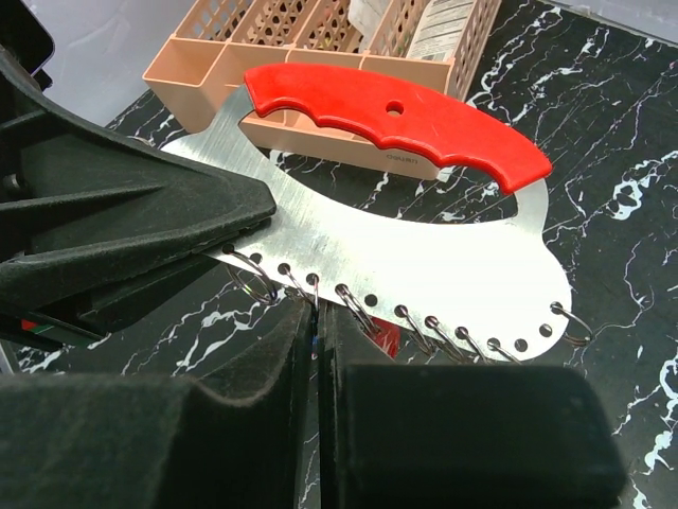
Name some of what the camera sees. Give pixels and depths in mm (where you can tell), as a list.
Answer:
- keyring (415, 331)
- red handle (391, 123): 147 mm

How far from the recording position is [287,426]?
86 millimetres

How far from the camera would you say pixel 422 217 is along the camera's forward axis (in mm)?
400

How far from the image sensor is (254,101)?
0.151 m

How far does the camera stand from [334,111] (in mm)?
148

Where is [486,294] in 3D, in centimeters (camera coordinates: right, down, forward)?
(4.6, 1.1, 13.2)

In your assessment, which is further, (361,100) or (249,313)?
(249,313)

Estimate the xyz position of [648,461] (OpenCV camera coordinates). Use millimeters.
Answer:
(210, 138, 280)

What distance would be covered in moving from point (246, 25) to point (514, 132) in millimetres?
414

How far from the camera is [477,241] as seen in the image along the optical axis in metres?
0.137

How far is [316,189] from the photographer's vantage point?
444mm

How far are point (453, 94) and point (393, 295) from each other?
1.066 feet

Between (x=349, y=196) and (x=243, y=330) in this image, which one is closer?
(x=243, y=330)

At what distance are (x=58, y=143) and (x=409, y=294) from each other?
0.128 m

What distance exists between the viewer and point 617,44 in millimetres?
432

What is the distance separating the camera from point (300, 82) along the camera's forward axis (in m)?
0.152

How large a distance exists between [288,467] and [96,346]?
0.417m

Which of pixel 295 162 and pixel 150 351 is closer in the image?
pixel 150 351
